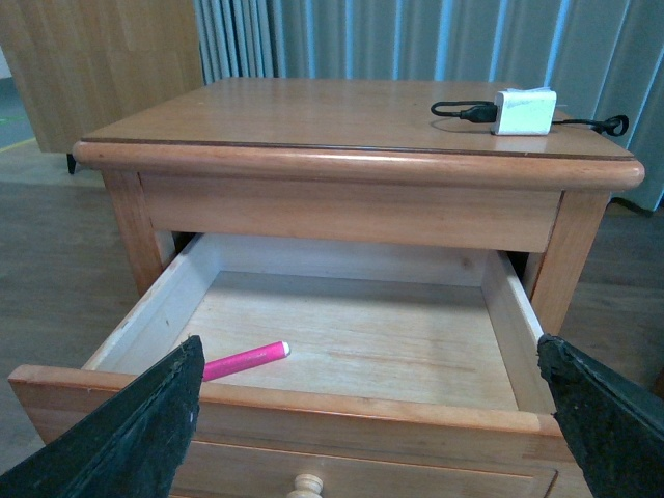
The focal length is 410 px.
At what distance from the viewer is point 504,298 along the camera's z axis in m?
0.405

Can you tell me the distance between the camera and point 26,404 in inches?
10.19

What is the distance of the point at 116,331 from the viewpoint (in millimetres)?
334

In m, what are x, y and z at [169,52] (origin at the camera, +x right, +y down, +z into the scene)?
(-0.502, -0.621, 1.262)

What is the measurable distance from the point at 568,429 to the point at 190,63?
4.651ft

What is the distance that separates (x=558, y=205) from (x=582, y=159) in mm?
40

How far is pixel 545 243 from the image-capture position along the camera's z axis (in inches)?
14.18

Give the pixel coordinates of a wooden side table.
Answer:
[353,129]

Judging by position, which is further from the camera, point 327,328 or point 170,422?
point 327,328

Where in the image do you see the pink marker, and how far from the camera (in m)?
(246,359), 0.392 m

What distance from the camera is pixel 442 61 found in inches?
44.47

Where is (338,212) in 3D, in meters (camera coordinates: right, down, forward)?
(0.005, -0.037, 0.366)

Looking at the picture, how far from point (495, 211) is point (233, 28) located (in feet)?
3.580

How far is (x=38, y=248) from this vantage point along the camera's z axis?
1.156m

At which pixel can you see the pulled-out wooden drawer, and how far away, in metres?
(342, 410), 0.232 metres

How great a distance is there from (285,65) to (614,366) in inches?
43.63

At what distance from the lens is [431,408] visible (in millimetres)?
232

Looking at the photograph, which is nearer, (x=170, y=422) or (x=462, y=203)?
(x=170, y=422)

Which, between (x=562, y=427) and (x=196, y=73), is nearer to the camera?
(x=562, y=427)

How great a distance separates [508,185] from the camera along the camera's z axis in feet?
1.075
